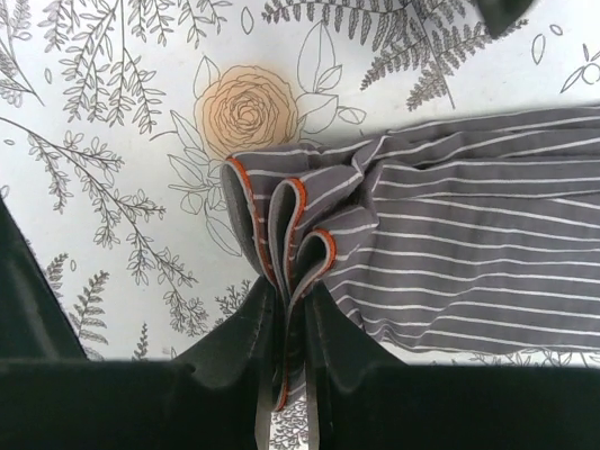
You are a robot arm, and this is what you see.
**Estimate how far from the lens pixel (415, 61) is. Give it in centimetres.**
16.2 centimetres

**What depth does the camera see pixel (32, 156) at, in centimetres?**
18.4 centimetres

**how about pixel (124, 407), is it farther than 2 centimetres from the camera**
yes

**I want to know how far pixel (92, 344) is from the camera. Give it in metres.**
0.199 metres

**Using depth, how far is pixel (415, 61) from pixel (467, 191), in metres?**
0.051 metres

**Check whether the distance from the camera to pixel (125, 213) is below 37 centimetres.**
yes

